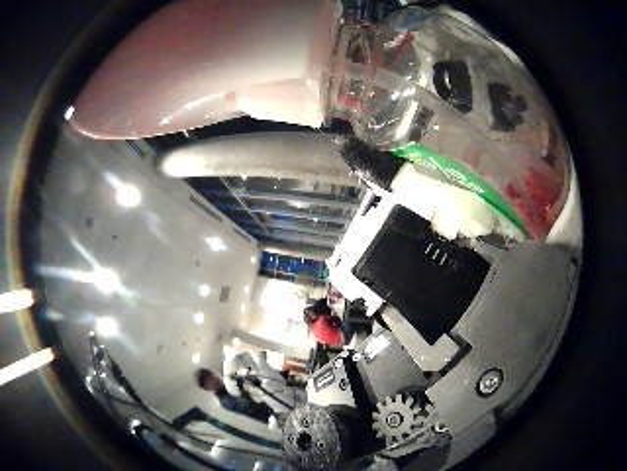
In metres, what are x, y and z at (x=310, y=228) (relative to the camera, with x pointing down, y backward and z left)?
(-0.122, -5.281, 0.066)

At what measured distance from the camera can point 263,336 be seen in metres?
5.692

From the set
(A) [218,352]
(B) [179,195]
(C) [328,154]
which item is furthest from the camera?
(A) [218,352]

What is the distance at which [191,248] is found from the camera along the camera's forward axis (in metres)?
3.121

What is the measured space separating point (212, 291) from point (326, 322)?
378.6cm

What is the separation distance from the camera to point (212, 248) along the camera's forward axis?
3.984 meters

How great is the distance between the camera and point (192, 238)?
3192 millimetres

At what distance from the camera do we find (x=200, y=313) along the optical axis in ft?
10.866

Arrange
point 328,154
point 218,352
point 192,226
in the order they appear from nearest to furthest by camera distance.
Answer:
point 328,154 < point 192,226 < point 218,352

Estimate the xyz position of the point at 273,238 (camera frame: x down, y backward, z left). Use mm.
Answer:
(306, -6976, 1873)

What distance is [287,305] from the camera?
6428 millimetres

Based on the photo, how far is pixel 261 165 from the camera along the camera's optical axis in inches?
62.99

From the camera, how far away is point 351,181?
1.628 m

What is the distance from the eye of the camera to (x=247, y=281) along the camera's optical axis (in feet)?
20.511

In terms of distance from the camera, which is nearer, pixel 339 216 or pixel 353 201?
pixel 353 201

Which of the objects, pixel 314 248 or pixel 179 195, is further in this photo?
pixel 314 248

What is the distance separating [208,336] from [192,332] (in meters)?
0.813

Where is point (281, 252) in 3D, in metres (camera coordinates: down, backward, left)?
(0.932, -6.753, 1.446)

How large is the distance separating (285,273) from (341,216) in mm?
4530

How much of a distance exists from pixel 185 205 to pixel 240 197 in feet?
4.750

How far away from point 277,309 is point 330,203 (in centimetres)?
558.3

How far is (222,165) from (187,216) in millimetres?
2353

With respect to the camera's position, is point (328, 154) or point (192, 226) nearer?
point (328, 154)
